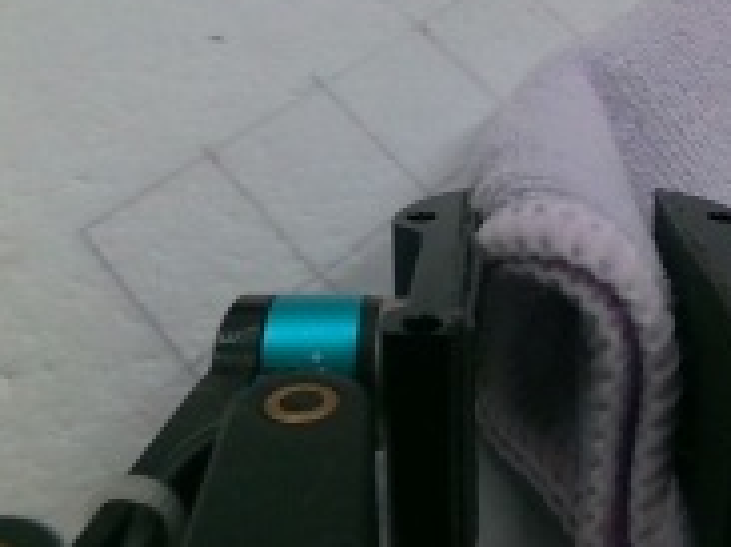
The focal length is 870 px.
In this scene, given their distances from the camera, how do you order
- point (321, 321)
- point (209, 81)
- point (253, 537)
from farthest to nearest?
point (209, 81), point (321, 321), point (253, 537)

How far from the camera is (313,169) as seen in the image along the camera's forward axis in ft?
0.400

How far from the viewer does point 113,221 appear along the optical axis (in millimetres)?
117

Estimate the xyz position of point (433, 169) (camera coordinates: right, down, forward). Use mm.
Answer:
(10, -15, 123)

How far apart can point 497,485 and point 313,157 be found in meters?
0.055

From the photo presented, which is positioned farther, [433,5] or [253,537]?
[433,5]

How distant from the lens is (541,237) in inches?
3.14

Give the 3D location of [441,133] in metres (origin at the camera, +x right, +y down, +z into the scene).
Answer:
(0.011, -0.020, 0.126)

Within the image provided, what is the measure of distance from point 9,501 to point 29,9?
7.2 centimetres

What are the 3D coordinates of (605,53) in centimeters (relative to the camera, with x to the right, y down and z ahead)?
(3.6, -3.3, 12.4)

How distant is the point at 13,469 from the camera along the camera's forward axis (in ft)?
0.335

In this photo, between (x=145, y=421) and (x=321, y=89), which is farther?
(x=321, y=89)

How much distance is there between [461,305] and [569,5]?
8.6 cm

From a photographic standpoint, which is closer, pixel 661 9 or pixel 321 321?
pixel 321 321

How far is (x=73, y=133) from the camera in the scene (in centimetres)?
12.3

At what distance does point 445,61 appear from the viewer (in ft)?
0.433

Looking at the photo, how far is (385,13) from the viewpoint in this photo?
0.446ft

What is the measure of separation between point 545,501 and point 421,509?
0.82 inches

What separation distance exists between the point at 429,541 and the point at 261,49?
0.083m

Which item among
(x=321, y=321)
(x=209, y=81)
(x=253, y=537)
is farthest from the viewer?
(x=209, y=81)

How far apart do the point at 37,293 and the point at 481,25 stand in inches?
2.97

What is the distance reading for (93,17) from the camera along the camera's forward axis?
132 millimetres

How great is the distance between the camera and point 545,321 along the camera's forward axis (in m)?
0.086
